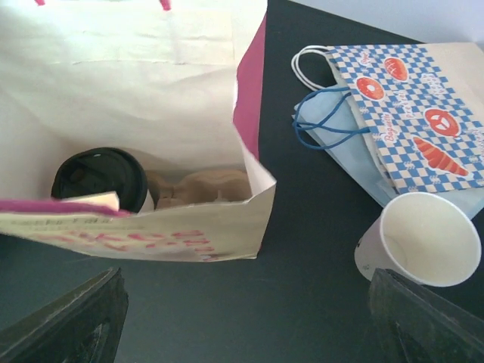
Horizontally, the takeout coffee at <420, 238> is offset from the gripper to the right.
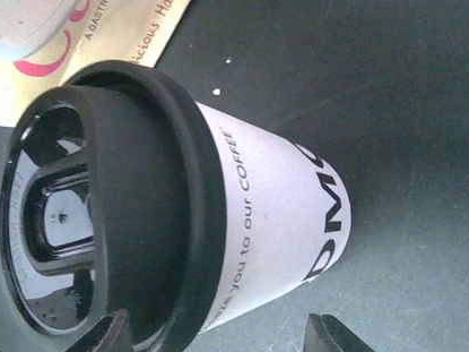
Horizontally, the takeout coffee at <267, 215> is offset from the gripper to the right.
